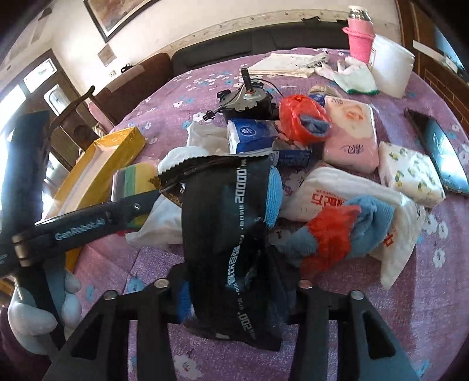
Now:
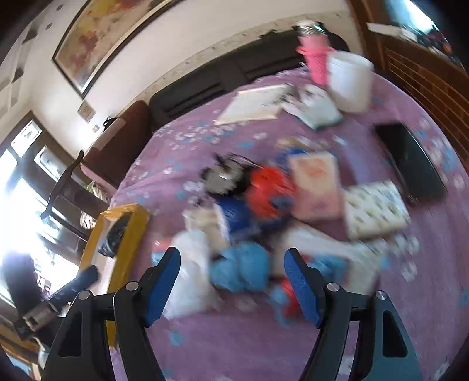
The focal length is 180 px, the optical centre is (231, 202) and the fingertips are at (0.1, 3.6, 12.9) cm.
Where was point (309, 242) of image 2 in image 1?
[345, 180]
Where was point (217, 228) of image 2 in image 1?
[225, 151]
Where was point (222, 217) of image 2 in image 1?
[236, 133]
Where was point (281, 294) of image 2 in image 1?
[305, 239]
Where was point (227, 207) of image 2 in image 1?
[244, 126]
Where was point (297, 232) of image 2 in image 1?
[328, 168]
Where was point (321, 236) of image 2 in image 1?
[358, 177]
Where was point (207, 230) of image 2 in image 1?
[212, 150]
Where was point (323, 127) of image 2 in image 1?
[358, 93]
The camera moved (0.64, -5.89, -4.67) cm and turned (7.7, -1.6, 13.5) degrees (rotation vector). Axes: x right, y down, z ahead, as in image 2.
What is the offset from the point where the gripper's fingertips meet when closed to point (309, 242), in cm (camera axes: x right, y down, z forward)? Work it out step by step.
Same point in image 1: (345, 180)
Lens distortion: too large to triangulate
Depth by eye ≈ 15.7 cm
Right of the camera ≈ 7.3 cm
Down from the camera ≈ 3.8 cm
From the fingertips = (right, down, depth) - fingertips = (7.3, 3.8, 15.7) - (0.1, 3.6, 12.9) = (7.2, 0.2, 2.8) cm
Is that point where the fingertips would close? no
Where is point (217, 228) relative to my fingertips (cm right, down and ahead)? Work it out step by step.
Same point in image 1: (225, 151)
Lens distortion: small
With the camera's turn undone = (225, 151) rotated by (-7.7, 1.6, -13.5) degrees = (221, 178)
Parallax in y = 178 - 228 = -50 px
Pixels from centre = 178 - 202 = -24 px
Depth = (focal length * move down - pixels from centre * move ahead) / parallax = (180 * (-5.89) - (-24) * (-4.67)) / (-50) = (-1060.2 - 112.08) / (-50) = -1172.28 / (-50) = 23.4 cm
Right of the camera = (x - centre x) * depth / focal length = (217 - 231) * 23.4 / 180 = -1.8 cm
Down from the camera = (y - centre y) * depth / focal length = (228 - 202) * 23.4 / 180 = 3.4 cm
From the fingertips = (right, down, depth) - fingertips = (-1.8, 3.4, 23.4) - (0.1, 3.6, 12.9) = (-1.9, -0.2, 10.5) cm
Is that point where the fingertips would close? no
